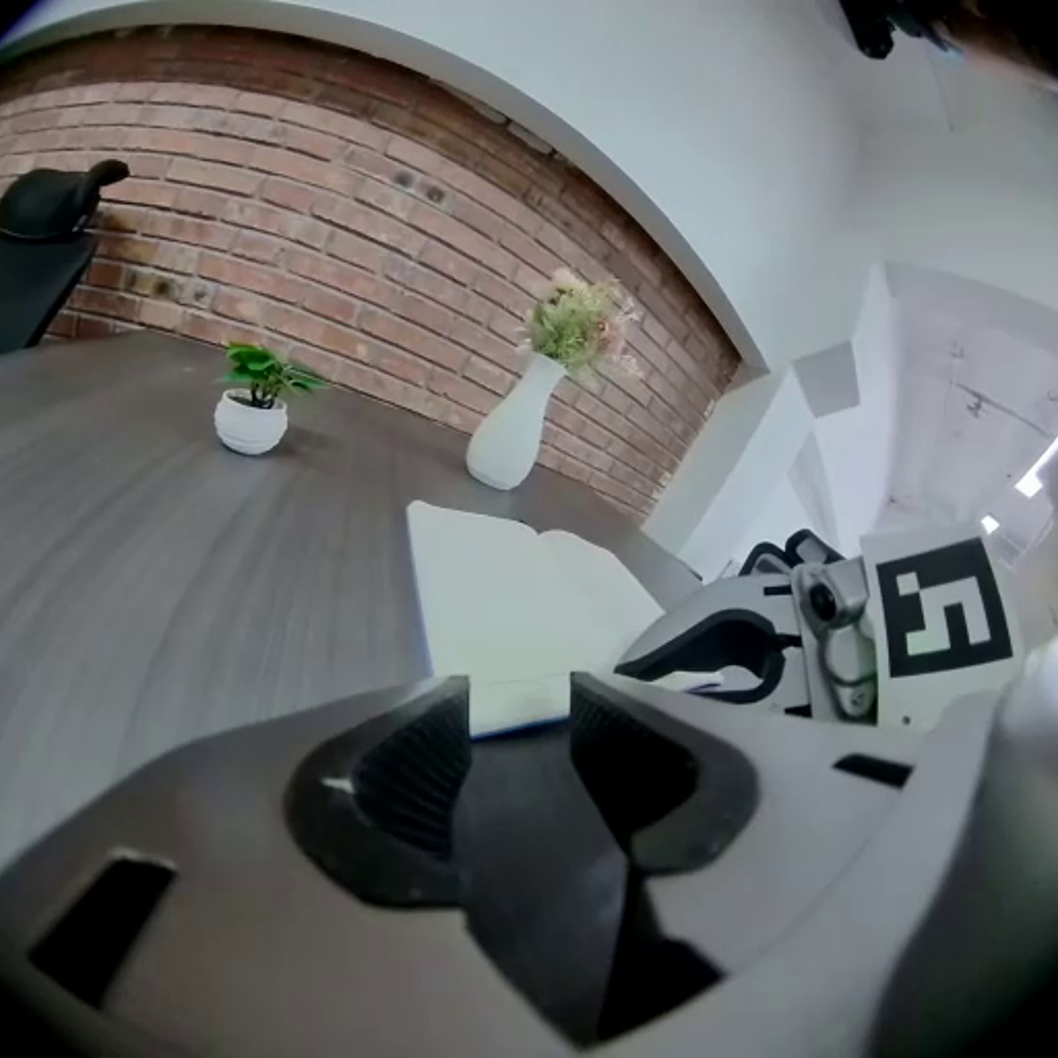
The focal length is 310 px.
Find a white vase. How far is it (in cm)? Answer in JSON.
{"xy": [517, 432], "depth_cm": 44.0}
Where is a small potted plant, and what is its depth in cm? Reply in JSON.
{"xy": [255, 403], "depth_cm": 20.3}
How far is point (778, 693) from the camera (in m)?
0.113
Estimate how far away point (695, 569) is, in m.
1.129
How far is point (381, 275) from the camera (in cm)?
48.7
